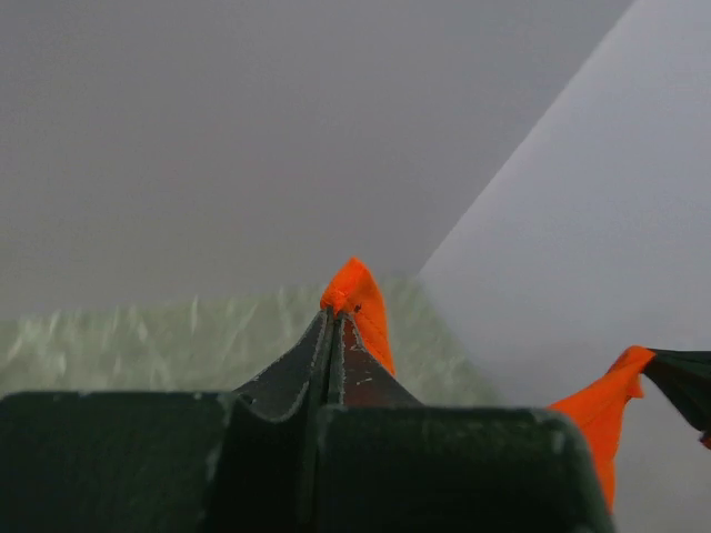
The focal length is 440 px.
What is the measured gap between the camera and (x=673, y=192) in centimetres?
61.2

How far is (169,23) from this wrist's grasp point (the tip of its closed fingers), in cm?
36.2

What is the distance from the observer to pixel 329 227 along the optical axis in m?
0.706

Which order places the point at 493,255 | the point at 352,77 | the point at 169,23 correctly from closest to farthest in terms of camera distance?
the point at 169,23 < the point at 352,77 < the point at 493,255

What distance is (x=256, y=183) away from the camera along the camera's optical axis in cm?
56.2

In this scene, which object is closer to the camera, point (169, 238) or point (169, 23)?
point (169, 23)

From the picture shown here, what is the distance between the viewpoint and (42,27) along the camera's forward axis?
0.337m

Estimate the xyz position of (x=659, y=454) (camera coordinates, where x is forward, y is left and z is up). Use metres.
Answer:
(0.646, -0.459, -0.279)

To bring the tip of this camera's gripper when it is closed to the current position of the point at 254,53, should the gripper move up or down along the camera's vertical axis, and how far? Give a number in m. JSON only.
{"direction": "up", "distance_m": 0.235}

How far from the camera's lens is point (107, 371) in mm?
565

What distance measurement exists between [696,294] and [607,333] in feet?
0.438

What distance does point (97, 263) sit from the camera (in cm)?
52.9

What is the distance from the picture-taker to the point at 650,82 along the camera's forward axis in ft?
2.051

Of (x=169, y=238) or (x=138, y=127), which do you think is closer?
(x=138, y=127)

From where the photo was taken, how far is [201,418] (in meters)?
0.033

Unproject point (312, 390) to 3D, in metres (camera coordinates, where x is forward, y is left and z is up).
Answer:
(0.083, 0.008, -0.023)

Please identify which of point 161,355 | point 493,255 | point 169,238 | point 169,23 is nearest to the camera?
point 169,23

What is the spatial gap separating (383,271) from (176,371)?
45.1 centimetres

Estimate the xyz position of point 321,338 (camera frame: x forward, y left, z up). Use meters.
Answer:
(0.115, 0.009, -0.018)

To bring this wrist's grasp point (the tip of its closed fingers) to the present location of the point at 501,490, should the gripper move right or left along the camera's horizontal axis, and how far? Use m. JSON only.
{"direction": "right", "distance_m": 0.016}

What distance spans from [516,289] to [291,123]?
517 millimetres

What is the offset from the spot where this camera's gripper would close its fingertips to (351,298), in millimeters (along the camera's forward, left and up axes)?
(0, -5, 8)

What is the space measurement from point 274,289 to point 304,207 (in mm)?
182

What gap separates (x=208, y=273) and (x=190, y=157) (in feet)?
0.681

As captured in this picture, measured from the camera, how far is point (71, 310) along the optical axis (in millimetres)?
562

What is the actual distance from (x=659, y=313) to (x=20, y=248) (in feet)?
2.735
